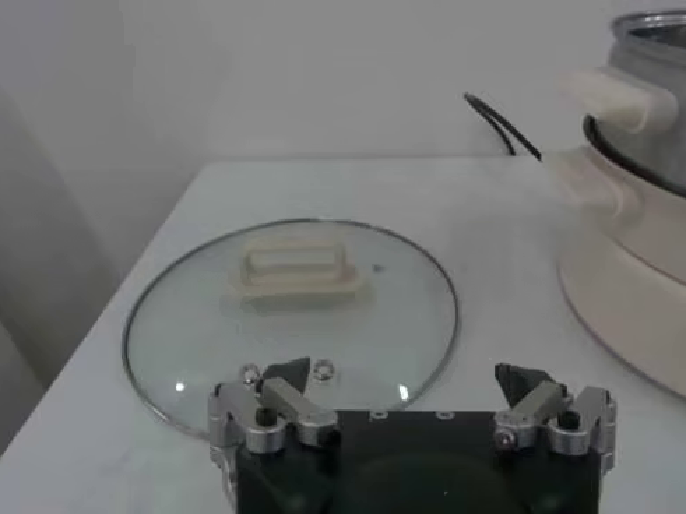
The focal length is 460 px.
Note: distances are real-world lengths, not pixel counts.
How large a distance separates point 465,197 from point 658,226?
29.6cm

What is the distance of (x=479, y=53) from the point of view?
0.595 metres

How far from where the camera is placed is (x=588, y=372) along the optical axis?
1.102 feet

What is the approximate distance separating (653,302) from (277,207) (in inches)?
15.93

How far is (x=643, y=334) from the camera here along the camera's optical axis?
1.010 ft

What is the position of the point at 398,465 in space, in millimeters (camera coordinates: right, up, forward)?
(16, -60, 130)

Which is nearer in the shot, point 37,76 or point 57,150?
point 37,76

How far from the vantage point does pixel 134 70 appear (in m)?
0.618

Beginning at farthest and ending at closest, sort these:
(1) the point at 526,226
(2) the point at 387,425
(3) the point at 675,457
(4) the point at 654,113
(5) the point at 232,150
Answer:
(5) the point at 232,150
(1) the point at 526,226
(3) the point at 675,457
(4) the point at 654,113
(2) the point at 387,425

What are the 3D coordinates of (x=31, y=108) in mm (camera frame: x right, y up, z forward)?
(-415, 199, 645)

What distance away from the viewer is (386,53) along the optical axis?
59.9cm

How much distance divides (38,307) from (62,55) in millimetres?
446

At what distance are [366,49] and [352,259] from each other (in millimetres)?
307

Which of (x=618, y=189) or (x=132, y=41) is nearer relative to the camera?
(x=618, y=189)

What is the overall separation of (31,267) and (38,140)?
232mm

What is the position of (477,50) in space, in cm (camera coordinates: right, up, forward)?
(17.8, 27.2, 59.3)

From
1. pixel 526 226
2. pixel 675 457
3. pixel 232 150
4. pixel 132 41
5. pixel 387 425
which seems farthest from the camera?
pixel 232 150

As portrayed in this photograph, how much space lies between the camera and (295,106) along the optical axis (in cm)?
64.0

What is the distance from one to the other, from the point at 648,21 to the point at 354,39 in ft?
1.134

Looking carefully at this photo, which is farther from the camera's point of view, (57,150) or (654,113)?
(57,150)

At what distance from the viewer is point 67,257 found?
0.777m

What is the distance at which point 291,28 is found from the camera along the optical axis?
1.922 ft

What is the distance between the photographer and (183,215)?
0.559 meters
